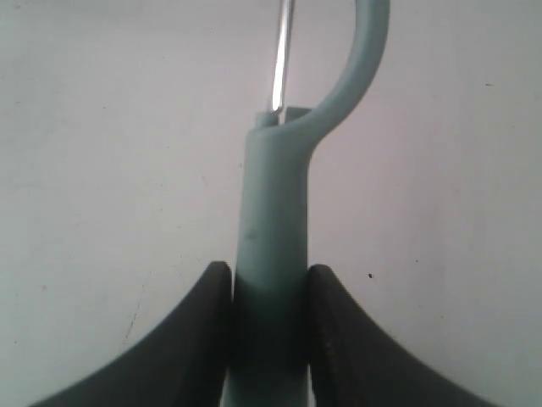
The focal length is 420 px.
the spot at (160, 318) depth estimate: 25.3 cm
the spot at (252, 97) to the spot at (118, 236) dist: 12.8 cm
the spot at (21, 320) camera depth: 24.8 cm
